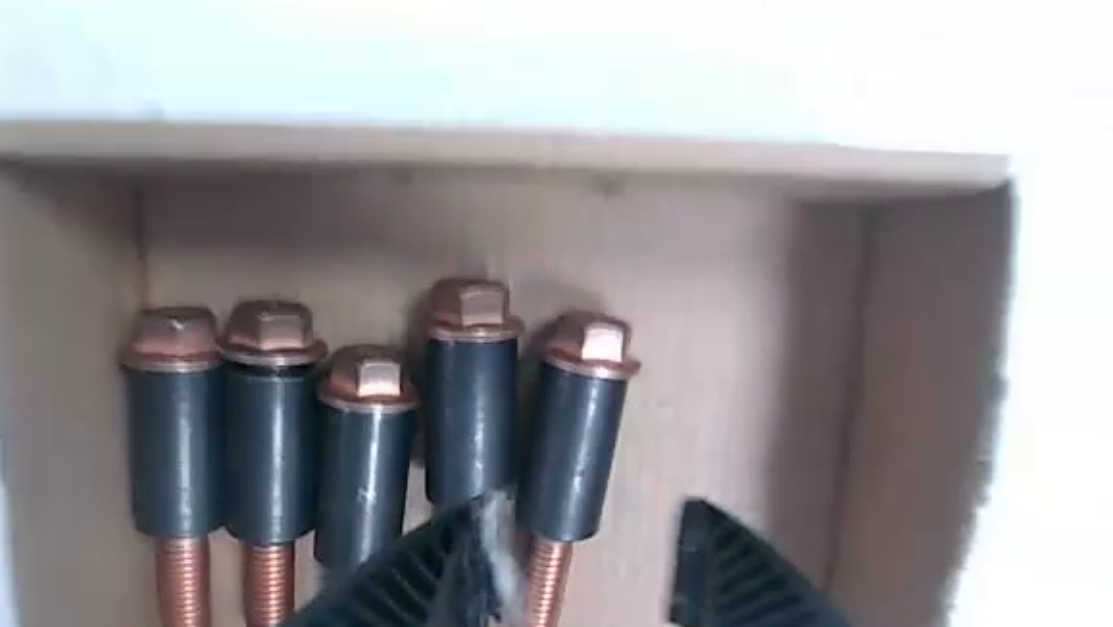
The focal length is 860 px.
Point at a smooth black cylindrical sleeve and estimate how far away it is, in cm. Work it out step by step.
Position in the image: (577, 410)
Edges: (553, 538), (583, 376)
Apparent span = √((583 - 553)² + (538 - 376)²) = 165 px
Real span ≈ 3.4 cm
Distance from the camera = focal length · real span / apparent span = 860 · 3.4 / 165 = 17.7 cm
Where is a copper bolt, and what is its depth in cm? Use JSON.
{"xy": [181, 558], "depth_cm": 18.0}
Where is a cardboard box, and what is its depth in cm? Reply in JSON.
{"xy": [812, 291], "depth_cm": 18.5}
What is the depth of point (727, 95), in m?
0.173
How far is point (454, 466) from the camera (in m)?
0.173
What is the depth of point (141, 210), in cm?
17.6
